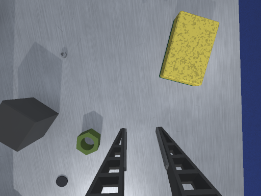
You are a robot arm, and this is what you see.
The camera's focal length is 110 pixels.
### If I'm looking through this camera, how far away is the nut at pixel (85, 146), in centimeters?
21.3

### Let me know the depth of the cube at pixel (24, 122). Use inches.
6.2

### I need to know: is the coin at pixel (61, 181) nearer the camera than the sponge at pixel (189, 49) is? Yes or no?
No

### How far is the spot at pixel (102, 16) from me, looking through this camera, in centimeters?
20.3

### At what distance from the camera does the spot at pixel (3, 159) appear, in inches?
8.6

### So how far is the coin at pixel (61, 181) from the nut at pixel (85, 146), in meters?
0.095

